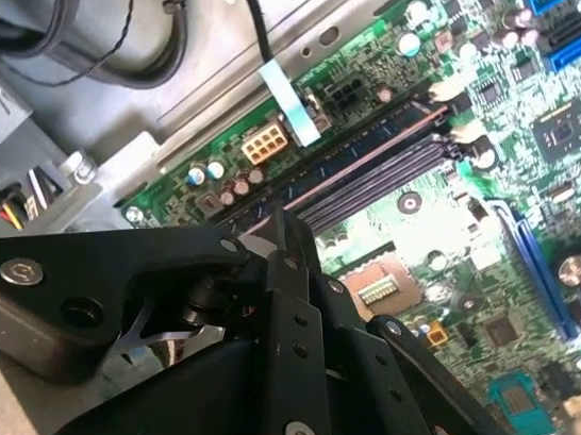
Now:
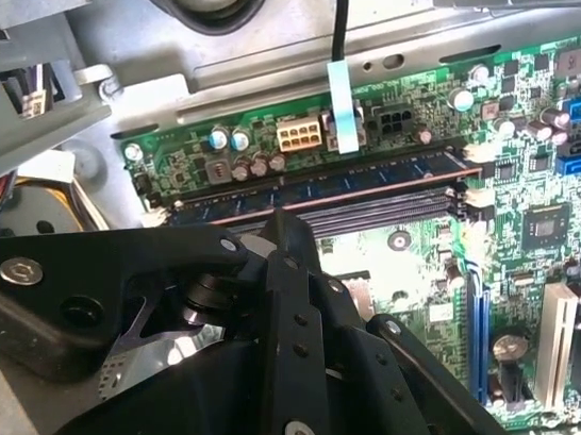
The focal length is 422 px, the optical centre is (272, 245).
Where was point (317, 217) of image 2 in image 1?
[317, 210]
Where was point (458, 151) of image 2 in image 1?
[423, 96]
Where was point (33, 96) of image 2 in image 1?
[29, 202]
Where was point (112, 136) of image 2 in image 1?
[114, 206]
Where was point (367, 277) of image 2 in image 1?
[393, 248]
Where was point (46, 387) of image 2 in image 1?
on the gripper
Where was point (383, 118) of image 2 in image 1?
[335, 96]
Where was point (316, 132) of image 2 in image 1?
[278, 134]
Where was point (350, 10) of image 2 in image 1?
[266, 9]
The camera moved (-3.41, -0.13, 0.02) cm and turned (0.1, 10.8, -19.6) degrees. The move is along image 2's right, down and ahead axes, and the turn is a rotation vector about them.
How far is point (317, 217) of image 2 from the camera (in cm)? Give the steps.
Match in image 1: (317, 210)
Lens distortion: small
With the camera's turn undone = (317, 210) rotated by (-0.1, -10.8, 19.6) degrees = (248, 214)
Shift in x = 248 − 317 = -69 px
Pixels from centre = 248 − 272 = -24 px
Depth = (focal length × move right − pixels from centre × move ahead) ÷ shift = (422 × (-3.41) − (-24) × 0.02) ÷ (-69) = (-1439.02 − (-0.48)) ÷ (-69) = -1438.54 ÷ (-69) = 20.8 cm
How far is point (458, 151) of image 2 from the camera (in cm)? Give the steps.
Match in image 1: (423, 96)
Lens distortion: small
With the camera's turn undone = (423, 96) rotated by (-0.1, -10.8, 19.6) degrees = (377, 148)
Shift in x = 377 − 458 = -81 px
Pixels from centre = 377 − 272 = 105 px
Depth = (focal length × move right − pixels from centre × move ahead) ÷ shift = (422 × (-3.41) − 105 × 0.02) ÷ (-81) = (-1439.02 − 2.1) ÷ (-81) = -1441.12 ÷ (-81) = 17.8 cm
